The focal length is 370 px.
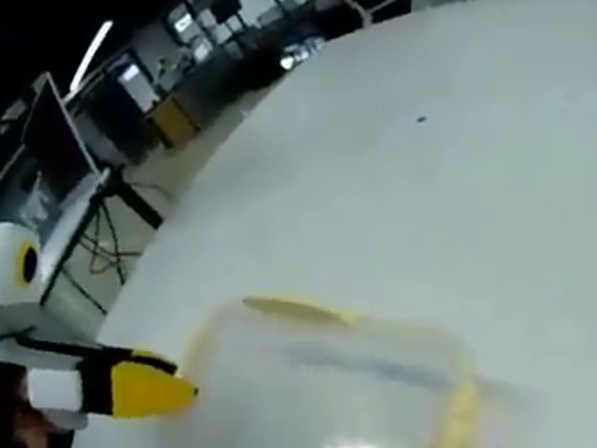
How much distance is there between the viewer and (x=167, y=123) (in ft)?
15.426

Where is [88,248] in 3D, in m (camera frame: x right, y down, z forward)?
(-0.608, 0.034, 0.949)

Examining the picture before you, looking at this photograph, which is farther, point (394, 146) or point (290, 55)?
point (290, 55)

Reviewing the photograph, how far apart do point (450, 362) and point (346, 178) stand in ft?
0.780

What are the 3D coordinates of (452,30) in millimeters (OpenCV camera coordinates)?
(247, -369, 580)

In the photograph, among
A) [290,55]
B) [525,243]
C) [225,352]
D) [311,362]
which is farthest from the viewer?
[290,55]

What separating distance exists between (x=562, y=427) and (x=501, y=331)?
0.068 m

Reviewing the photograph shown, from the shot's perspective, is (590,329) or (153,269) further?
(153,269)

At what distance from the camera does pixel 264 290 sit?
1.111 feet

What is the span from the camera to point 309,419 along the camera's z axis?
0.714 ft

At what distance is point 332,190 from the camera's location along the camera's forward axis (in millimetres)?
386

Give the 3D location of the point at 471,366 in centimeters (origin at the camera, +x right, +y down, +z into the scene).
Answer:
(9.3, 7.7, 17.7)

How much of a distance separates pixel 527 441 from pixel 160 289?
474 millimetres

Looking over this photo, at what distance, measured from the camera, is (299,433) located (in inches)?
8.46

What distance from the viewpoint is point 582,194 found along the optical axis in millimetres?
206

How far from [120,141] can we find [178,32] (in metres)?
1.702

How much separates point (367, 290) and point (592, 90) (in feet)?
0.996

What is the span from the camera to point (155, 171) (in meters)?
4.796

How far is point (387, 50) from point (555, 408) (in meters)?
0.682

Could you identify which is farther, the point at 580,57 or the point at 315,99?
the point at 315,99

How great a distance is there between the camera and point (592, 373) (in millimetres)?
131

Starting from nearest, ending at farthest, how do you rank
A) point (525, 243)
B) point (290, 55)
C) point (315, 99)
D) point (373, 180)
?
point (525, 243)
point (373, 180)
point (315, 99)
point (290, 55)

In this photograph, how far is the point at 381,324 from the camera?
23.5 cm
